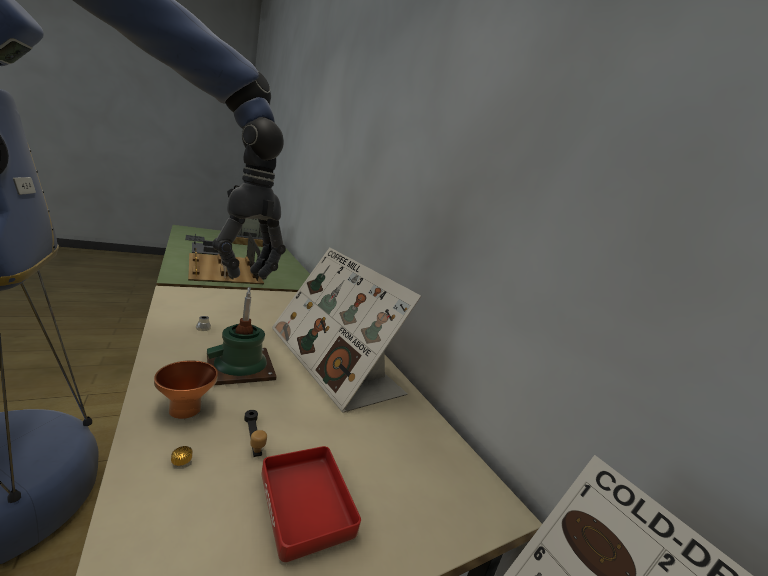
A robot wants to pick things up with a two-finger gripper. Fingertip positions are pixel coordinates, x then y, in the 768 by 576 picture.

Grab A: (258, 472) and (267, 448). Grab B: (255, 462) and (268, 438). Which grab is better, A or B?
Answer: B

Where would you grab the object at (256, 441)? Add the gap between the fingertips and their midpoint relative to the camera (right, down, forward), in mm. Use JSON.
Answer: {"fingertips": [[243, 449], [271, 449]], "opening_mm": 45, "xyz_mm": [-214, 272, 576]}

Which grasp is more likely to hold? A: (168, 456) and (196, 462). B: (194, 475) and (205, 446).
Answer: A

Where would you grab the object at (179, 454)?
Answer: [[162, 463], [199, 457]]

